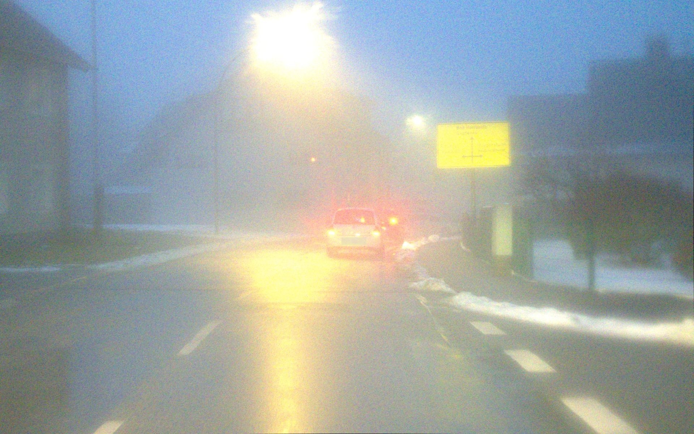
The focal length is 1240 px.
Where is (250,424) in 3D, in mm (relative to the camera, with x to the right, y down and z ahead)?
(-617, 1379, 8123)

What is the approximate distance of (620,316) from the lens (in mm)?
15043

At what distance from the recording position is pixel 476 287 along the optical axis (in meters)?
17.8

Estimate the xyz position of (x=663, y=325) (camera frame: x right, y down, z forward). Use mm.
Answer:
(3506, 1229, 13601)

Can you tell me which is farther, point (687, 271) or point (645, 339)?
point (687, 271)

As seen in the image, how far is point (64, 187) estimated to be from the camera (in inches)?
1436

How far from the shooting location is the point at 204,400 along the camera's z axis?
9044 mm

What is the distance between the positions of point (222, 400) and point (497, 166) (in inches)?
1507

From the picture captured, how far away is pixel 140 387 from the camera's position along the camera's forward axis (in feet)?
31.5

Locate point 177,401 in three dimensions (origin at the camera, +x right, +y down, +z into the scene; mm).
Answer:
(-1233, 1380, 9118)

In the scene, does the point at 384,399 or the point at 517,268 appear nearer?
the point at 384,399

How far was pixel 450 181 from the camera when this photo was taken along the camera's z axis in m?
47.0

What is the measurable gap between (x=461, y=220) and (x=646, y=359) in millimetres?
35521

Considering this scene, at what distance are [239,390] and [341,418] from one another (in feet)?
4.32

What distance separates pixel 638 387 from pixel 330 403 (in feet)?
8.63

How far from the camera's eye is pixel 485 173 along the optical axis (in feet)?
153

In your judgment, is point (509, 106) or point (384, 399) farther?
point (509, 106)

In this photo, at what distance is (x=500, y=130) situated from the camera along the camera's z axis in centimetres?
4651

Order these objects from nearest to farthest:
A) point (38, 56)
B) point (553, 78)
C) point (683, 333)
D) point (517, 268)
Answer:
point (683, 333) → point (517, 268) → point (38, 56) → point (553, 78)

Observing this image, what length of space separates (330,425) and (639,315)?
8207 millimetres

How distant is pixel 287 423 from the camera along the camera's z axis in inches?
323

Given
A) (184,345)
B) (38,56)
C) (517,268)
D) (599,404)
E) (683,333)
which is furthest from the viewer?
(38,56)

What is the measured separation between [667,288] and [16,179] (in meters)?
20.2
